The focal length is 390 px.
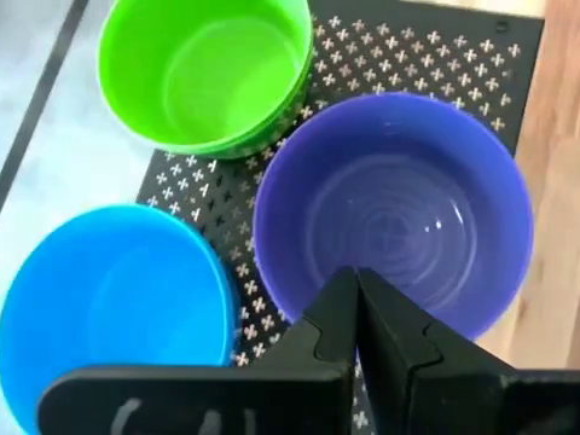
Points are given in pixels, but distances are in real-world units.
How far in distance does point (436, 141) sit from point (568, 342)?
22.5cm

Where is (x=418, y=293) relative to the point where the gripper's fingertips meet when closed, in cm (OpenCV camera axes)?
(4.7, 1.9, 9.0)

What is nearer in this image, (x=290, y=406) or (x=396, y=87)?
(x=290, y=406)

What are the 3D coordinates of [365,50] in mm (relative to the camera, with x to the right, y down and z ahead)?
(47, -103, 237)

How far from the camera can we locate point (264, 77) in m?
0.238

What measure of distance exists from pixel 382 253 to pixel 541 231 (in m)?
0.187

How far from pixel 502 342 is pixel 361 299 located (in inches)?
11.00

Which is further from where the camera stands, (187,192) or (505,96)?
(187,192)

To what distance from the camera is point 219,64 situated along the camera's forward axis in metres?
0.248

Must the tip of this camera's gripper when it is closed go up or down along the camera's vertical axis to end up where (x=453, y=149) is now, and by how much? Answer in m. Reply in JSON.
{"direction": "up", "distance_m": 0.053}

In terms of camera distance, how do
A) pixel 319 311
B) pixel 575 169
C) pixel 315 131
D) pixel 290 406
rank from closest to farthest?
pixel 290 406
pixel 319 311
pixel 315 131
pixel 575 169

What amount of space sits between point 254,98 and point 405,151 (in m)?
0.096

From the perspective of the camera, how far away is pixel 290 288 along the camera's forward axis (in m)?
0.188

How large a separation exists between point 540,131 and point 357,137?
0.730 feet

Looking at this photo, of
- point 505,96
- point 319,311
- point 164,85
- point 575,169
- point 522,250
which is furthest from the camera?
point 575,169

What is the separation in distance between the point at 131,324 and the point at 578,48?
41.7 centimetres

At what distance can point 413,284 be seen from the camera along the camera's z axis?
200mm

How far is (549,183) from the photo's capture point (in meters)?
0.312

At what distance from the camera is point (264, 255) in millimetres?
180

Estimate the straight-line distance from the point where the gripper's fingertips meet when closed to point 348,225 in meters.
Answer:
0.112

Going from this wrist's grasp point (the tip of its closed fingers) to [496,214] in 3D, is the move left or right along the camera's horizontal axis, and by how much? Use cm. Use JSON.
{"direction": "right", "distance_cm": 8.0}

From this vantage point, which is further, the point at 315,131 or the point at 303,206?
the point at 303,206

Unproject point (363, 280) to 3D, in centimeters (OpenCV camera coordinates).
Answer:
(1.8, 1.5, 9.4)

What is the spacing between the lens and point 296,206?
0.688 ft

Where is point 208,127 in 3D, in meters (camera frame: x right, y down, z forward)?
(-0.048, -0.054, 0.240)

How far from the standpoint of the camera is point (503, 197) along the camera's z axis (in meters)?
0.174

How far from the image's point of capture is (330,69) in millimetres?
244
